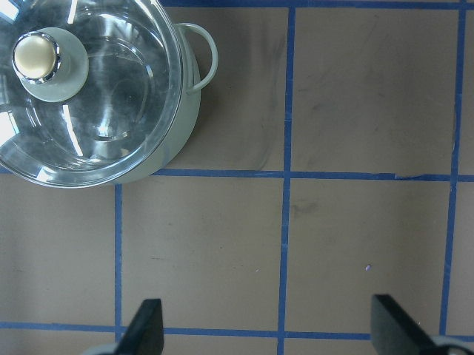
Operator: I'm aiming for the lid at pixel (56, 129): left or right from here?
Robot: left
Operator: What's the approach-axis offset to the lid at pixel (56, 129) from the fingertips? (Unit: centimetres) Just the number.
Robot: 25.1
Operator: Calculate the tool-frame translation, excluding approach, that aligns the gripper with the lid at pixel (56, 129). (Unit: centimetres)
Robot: left 22.7 and up 9.2
